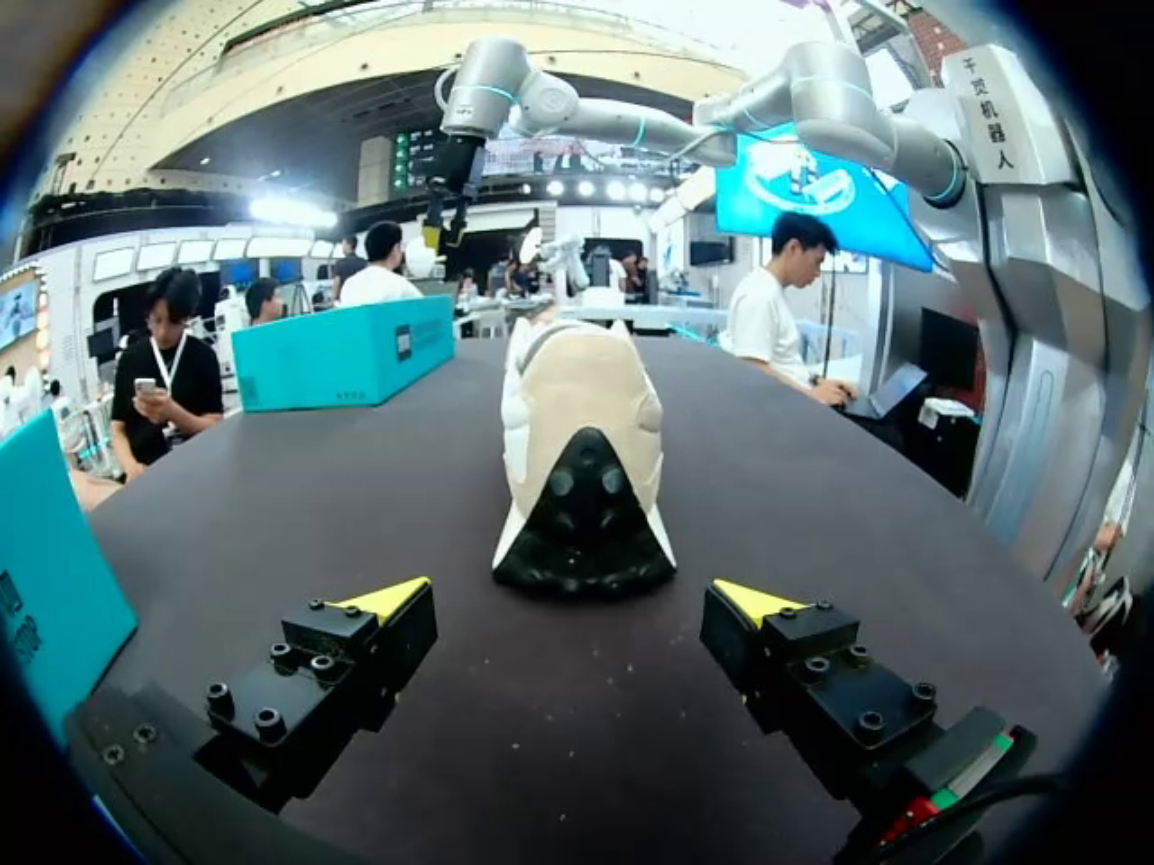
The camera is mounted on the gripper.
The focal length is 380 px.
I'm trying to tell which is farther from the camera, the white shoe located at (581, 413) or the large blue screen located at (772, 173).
Looks like the large blue screen.

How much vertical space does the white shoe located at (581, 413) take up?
Its top is 118 millimeters up.

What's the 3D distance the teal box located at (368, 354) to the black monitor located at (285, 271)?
About 6487 millimeters.

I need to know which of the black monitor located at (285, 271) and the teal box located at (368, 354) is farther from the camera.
The black monitor is the farther one.

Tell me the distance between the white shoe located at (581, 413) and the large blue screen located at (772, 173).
About 1724 millimeters apart.

